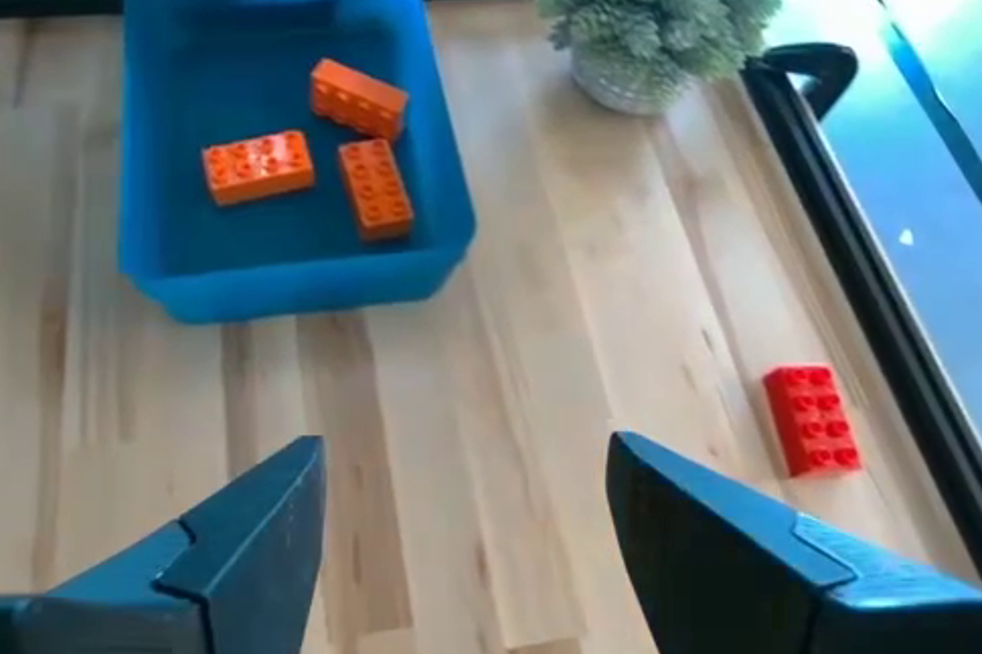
> If the two vertical halves of the frame changed places, would the red block at x=806, y=399 be found to the left of the centre line?
yes
> In OpenGL-style texture coordinates with v = 0 at the bottom of the image, which has the greater v, the small orange studded plastic brick at x=373, y=183 or the red block at x=806, y=399?
the small orange studded plastic brick
> If the small orange studded plastic brick at x=373, y=183 and the red block at x=806, y=399 were packed into a tray keeping their left-to-right order from the photo, which end would the small orange studded plastic brick at x=373, y=183 go in, right or left?
left
